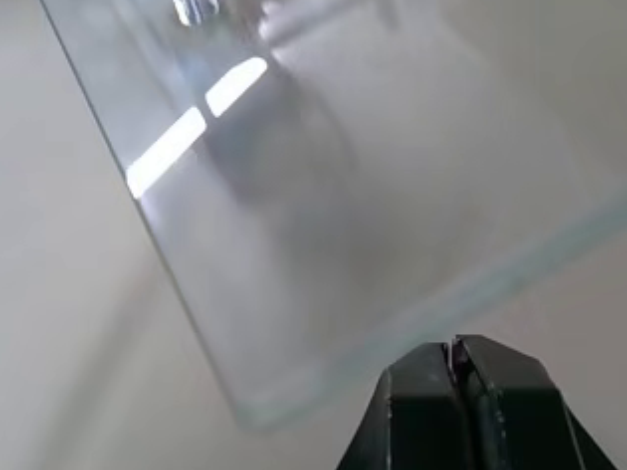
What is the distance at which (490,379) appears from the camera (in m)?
0.07

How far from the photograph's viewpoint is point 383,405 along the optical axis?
0.249 ft

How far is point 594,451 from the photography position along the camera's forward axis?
2.70 inches

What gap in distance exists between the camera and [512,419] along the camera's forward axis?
0.07 metres

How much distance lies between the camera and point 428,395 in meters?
0.07

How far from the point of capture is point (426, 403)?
0.07 meters

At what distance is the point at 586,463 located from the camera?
67 mm
